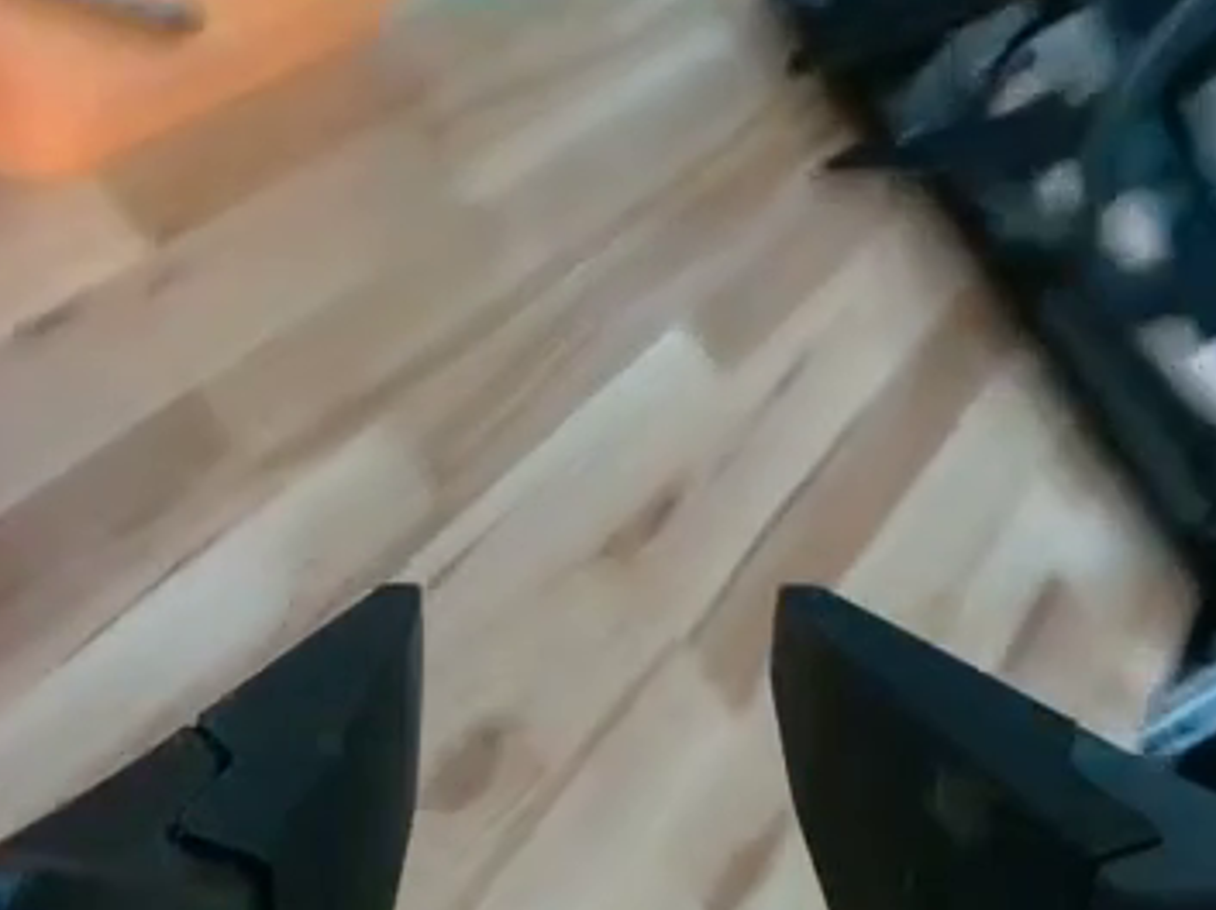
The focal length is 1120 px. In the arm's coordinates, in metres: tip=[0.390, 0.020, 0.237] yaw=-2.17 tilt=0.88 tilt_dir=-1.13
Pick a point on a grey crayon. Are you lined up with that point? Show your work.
Grey crayon: pixel (160, 8)
Going straight down, the gripper lands at: (93, 800)
Error right in the image ≈ -0.016 m (measured parallel to the ground, though from here the point appears right of the landing spot)
Error up in the image ≈ 0.256 m
Image right, in the arm's axes = (cos(yaw), sin(yaw)) = (cos(-2.17), sin(-2.17)) = (-0.564, -0.826)
Image up, in the arm's axes = (-sin(yaw), cos(yaw)) = (0.826, -0.564)
Move = error right × image right + error up × image up = -0.016 × (-0.564, -0.826) + 0.256 × (0.826, -0.564) = (0.220, -0.131) m
Goal = tip + move = (0.390, 0.020) + (0.220, -0.131) = (0.610, -0.111) m
Length of the move = √(0.220² + (-0.131)²) = 0.256 m
Lined up (within 0.02 m)? 0.256 ≥ 0.02, so no
